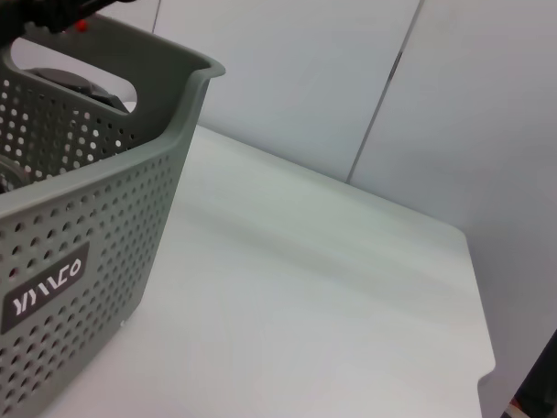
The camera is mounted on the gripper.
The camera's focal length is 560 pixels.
What margin of depth does the spot at pixel column 222, row 38 have over the spot at pixel column 358, row 223 (cm)? -> 11.2
From the viewpoint of this shot, is the spot at pixel column 381, row 197 under 50 centimeters away? -> No
Please compare the spot at pixel column 127, row 267 and the spot at pixel column 506, row 271 and say which is nearer to the camera. -> spot at pixel column 127, row 267
What's the range from the camera to the spot at pixel column 271, row 382 (cm)? -> 39.5
